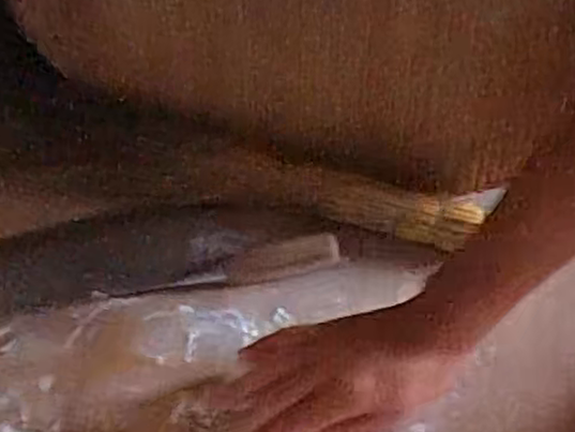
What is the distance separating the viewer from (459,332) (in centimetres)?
48.4

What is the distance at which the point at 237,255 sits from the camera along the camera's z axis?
1.967 ft

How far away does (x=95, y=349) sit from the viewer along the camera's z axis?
568 millimetres

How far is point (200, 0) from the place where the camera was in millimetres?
566

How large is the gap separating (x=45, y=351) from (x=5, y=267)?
0.077m

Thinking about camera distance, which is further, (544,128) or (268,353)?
(544,128)

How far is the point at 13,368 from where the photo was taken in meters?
0.556

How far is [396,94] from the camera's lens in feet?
2.015

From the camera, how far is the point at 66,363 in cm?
56.1

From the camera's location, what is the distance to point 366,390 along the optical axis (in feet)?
1.601

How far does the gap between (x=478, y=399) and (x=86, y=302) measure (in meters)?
0.305

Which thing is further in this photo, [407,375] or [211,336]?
[211,336]

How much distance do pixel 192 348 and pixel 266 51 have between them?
0.240m

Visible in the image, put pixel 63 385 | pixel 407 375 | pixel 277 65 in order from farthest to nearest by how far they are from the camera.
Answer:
pixel 277 65
pixel 63 385
pixel 407 375

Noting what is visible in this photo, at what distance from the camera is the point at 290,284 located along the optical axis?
59.6 cm

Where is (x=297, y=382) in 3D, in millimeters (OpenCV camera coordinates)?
(6, 109, 497)

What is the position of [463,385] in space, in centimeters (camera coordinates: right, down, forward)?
(13.1, 12.6, 56.5)

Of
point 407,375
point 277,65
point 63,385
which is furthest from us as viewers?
point 277,65

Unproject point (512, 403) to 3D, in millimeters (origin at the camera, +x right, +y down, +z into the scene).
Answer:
(168, 139, 563)

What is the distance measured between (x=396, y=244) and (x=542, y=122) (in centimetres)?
15.8

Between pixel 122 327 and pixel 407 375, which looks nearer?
pixel 407 375

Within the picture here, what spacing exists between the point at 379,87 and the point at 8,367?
35.7 centimetres

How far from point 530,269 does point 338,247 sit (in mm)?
168
